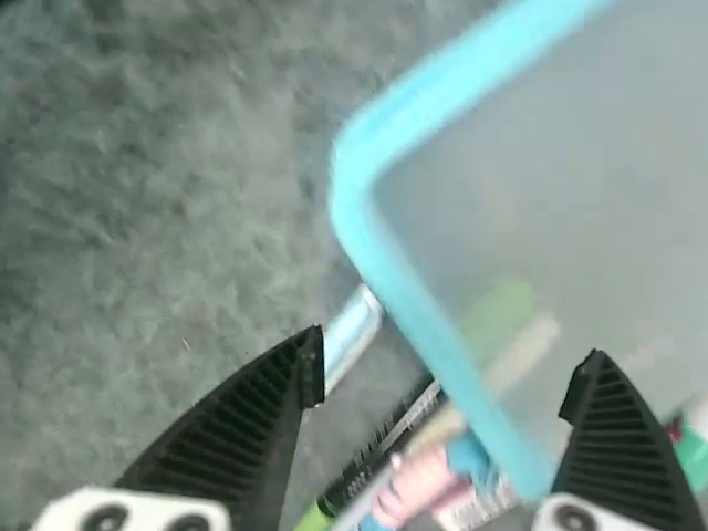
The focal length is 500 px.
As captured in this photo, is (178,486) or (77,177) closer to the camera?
(178,486)

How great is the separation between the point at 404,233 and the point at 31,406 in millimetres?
155

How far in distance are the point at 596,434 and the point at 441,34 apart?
126 millimetres

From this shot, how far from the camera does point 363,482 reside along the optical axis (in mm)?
206

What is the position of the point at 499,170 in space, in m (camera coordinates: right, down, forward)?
(0.052, -0.031, 0.175)

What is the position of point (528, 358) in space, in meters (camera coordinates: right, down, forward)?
(0.070, 0.038, 0.195)

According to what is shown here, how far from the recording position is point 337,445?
204mm

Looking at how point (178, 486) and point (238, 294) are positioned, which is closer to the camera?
point (178, 486)

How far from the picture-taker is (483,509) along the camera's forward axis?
209 mm

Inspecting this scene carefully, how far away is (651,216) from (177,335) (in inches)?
6.99

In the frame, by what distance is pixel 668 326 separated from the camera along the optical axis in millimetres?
195

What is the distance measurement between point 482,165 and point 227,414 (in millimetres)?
121

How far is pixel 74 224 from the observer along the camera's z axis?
0.17m

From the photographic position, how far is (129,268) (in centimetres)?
17.8

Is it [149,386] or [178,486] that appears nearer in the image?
[178,486]

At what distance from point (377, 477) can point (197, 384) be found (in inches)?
3.22

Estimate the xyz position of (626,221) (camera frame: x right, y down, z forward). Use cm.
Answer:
(10.0, -1.4, 18.2)

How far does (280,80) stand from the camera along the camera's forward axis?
16.6cm

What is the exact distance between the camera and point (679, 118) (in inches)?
6.81

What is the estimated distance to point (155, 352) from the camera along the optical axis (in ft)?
0.62
